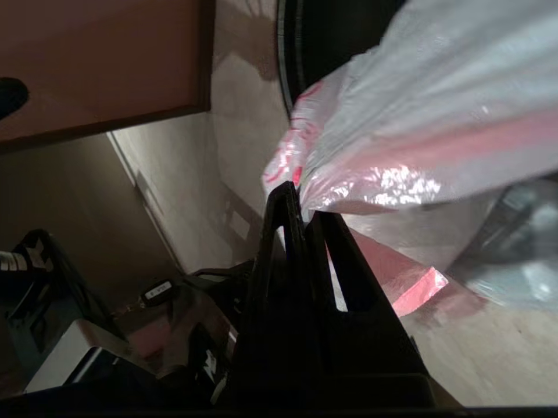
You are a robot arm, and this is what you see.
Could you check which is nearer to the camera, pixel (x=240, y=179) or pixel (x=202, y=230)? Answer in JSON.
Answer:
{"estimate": "pixel (x=240, y=179)"}
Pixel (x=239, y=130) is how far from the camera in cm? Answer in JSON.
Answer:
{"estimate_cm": 80.6}
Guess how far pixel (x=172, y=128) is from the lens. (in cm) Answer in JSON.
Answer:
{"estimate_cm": 105.2}
